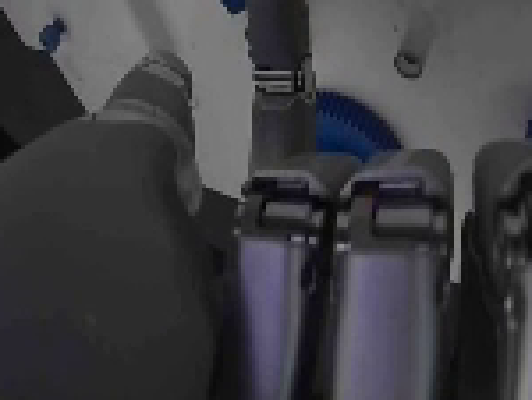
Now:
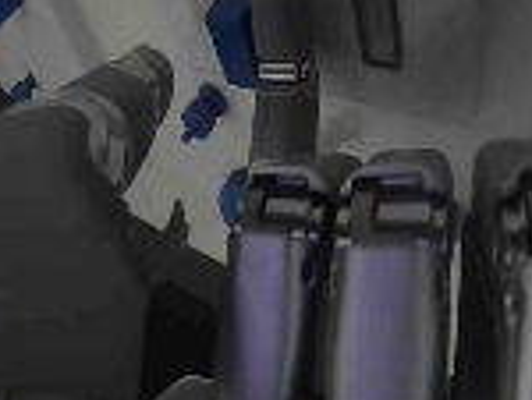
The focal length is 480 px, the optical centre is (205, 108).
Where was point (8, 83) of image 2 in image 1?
[32, 32]
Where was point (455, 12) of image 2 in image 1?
out of view
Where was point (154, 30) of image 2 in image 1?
out of view
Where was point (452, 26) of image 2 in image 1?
out of view
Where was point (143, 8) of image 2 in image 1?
out of view
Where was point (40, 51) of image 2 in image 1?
out of view
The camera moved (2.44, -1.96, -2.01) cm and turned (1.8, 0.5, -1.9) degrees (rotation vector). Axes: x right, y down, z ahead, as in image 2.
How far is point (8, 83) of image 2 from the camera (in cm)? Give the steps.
Match in image 1: (32, 32)
Lens distortion: too large to triangulate
Estimated depth: about 34.0 cm
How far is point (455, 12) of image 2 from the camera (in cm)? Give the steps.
Match in image 1: out of view, so can't triangulate
Estimated depth: about 10.1 cm
